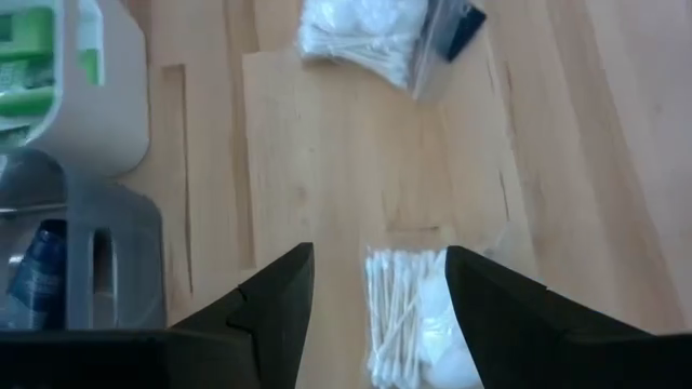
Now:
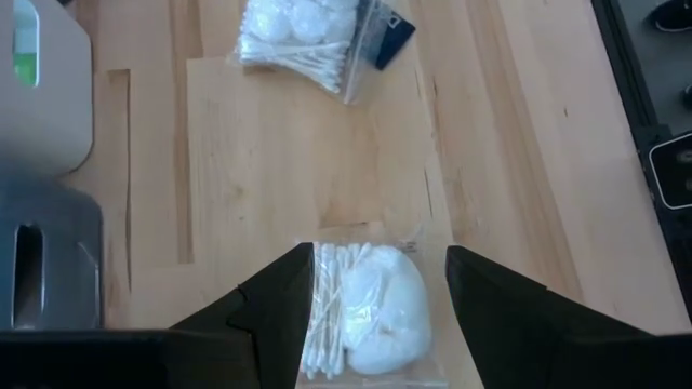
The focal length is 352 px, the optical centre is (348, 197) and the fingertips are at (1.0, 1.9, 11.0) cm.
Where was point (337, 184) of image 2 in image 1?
[405, 185]
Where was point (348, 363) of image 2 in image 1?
[425, 379]
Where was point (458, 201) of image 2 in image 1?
[538, 205]
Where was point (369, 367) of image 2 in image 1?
[447, 383]
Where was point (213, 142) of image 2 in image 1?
[273, 141]
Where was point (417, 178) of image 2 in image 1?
[492, 180]
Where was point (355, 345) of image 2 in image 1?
[434, 360]
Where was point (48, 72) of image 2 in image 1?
[110, 70]
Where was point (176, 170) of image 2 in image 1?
[235, 170]
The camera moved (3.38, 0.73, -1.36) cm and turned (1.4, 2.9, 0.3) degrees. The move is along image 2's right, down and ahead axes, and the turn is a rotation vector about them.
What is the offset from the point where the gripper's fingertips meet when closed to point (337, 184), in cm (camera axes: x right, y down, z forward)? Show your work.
In image 1: (405, 185)
Lens distortion: small
Corrected for the turn = (405, 185) rotated by (-1.4, -2.9, -0.3) degrees = (387, 193)
Shift in x = 387 - 337 = 50 px
Pixels from centre = 387 - 348 = 39 px
Depth = (focal length * move right - pixels from centre * move ahead) / shift = (352 * 3.38 - 39 * (-1.36)) / 50 = (1189.76 - (-53.04)) / 50 = 1242.8 / 50 = 24.9 cm
Right of the camera = (x - centre x) * depth / focal length = (337 - 348) * 24.9 / 352 = -0.8 cm
Down from the camera = (y - centre y) * depth / focal length = (184 - 197) * 24.9 / 352 = -0.9 cm
Offset = (right, down, depth) - fingertips = (-0.8, -0.9, 24.9) - (1.0, 1.9, 11.0) = (-1.8, -2.8, 13.9) cm
Would the fingertips close on that exact spot? no
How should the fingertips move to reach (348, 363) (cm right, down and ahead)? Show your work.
In image 1: (425, 379)
Lens distortion: small
Corrected for the turn = (425, 379) rotated by (-1.4, -2.9, -0.3) degrees = (408, 388)
Shift in x = 408 - 348 = 60 px
Pixels from centre = 408 - 348 = 60 px
Depth = (focal length * move right - pixels from centre * move ahead) / shift = (352 * 3.38 - 60 * (-1.36)) / 60 = (1189.76 - (-81.6)) / 60 = 1271.36 / 60 = 21.2 cm
Right of the camera = (x - centre x) * depth / focal length = (348 - 348) * 21.2 / 352 = 0.0 cm
Down from the camera = (y - centre y) * depth / focal length = (363 - 197) * 21.2 / 352 = 10.0 cm
Offset = (right, down, depth) - fingertips = (0.0, 10.0, 21.2) - (1.0, 1.9, 11.0) = (-1.0, 8.1, 10.2) cm
Would the fingertips close on that exact spot? no
